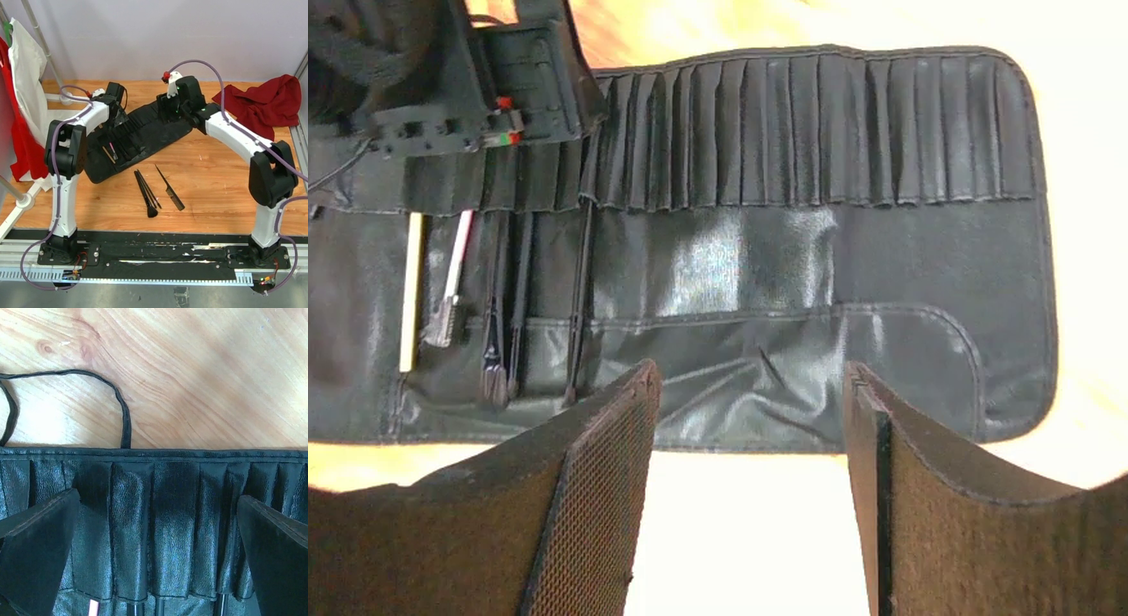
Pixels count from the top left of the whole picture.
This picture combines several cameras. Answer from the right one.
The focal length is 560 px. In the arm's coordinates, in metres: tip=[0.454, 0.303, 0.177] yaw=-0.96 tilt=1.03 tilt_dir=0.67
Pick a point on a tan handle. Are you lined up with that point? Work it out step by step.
Tan handle: pixel (413, 307)
Going straight down, the gripper lands at: (790, 383)
Offset right in the image ≈ -0.221 m
Offset up in the image ≈ 0.045 m
Image right, in the arm's axes = (cos(yaw), sin(yaw)) = (cos(-0.96), sin(-0.96)) = (0.574, -0.819)
Image up, in the arm's axes = (-sin(yaw), cos(yaw)) = (0.819, 0.574)
Move = offset right × image right + offset up × image up = -0.221 × (0.574, -0.819) + 0.045 × (0.819, 0.574) = (-0.090, 0.207) m
New position = tip + move = (0.454, 0.303) + (-0.090, 0.207) = (0.364, 0.510) m
Distance to move = √((-0.090)² + 0.207²) = 0.226 m
Lined up (within 0.02 m)? 0.226 ≥ 0.02, so no
